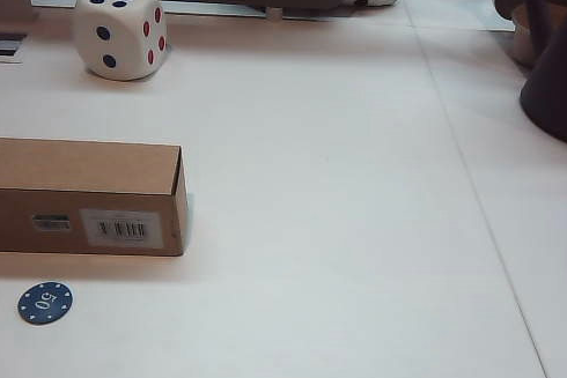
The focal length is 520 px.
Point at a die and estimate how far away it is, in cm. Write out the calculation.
Pixel: (119, 31)
Endpoints: (73, 34), (166, 34)
Size in pixels = 166 − 73 = 93 px
True size ≈ 10.3 cm
Depth = focal length × true size ÷ size in pixels = 520 × 10.3 ÷ 93 = 57.6 cm
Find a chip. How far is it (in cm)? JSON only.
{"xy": [45, 303], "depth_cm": 39.9}
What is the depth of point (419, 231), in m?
0.477
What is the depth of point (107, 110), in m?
0.574
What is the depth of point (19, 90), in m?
0.588
